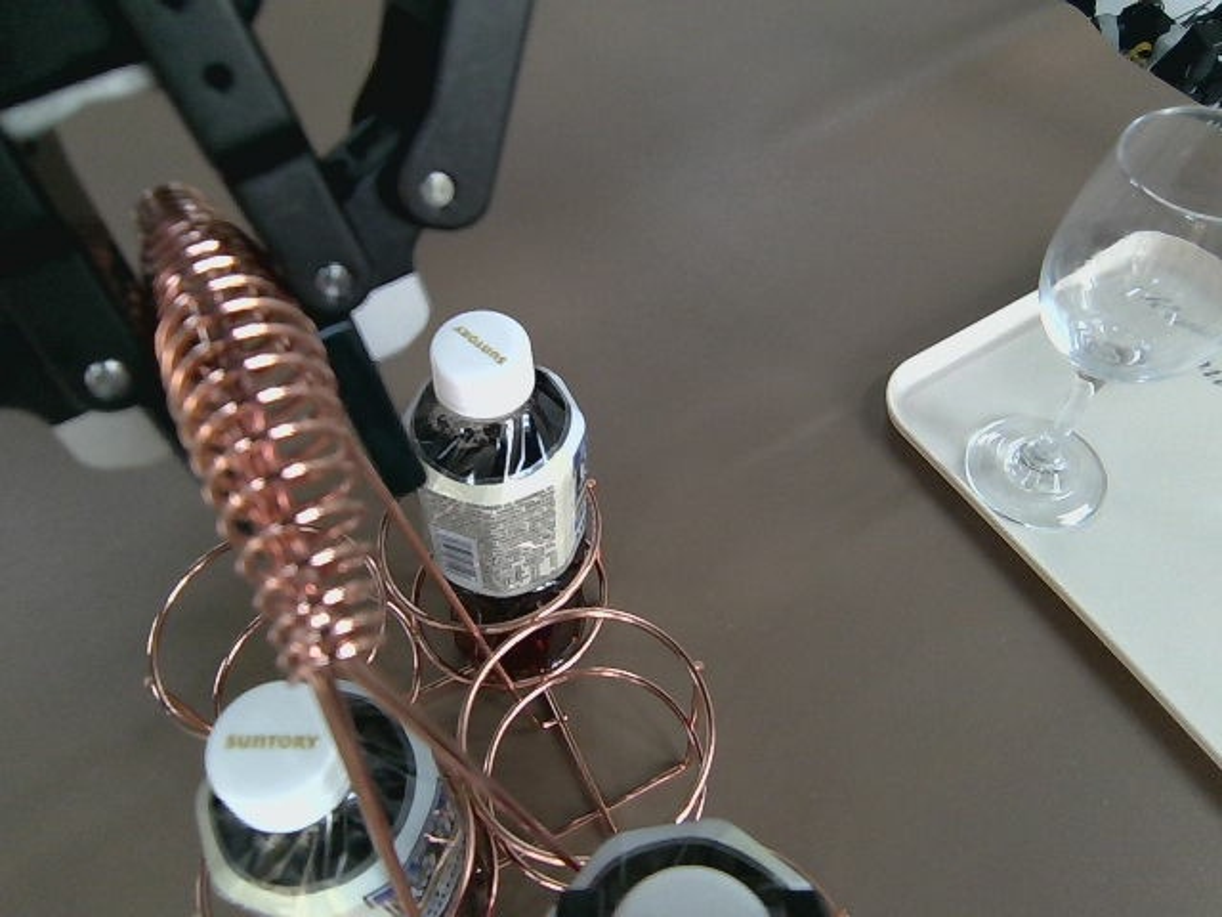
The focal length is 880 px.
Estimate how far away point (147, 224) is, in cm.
13.0
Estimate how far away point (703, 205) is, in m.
0.60
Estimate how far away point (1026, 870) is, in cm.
36.2
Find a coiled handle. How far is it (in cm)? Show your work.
Position in the image: (251, 440)
Opposite edges: (187, 451), (336, 393)
Span in the image = sqrt((336 - 187)**2 + (451 - 393)**2) = 160 px
Actual span ~ 1.9 cm
Depth = focal length * actual span / span in the image = 880 * 1.9 / 160 = 10.4 cm
